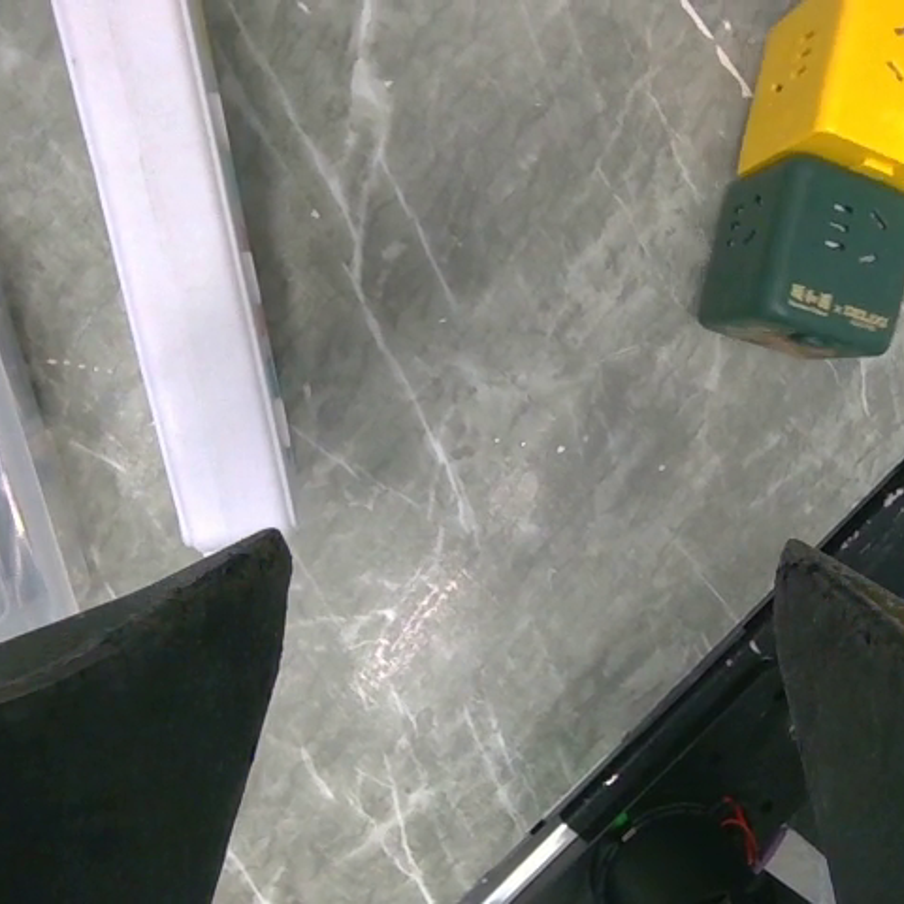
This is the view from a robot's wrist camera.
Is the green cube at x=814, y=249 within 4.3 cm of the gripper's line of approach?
no

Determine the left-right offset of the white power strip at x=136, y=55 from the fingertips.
left 9.9 cm

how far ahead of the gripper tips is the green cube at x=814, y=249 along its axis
approx. 14.7 cm

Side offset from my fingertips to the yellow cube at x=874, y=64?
right 10.5 cm

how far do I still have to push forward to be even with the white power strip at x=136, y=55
approx. 11.7 cm

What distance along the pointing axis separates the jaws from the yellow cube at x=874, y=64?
approx. 18.4 cm

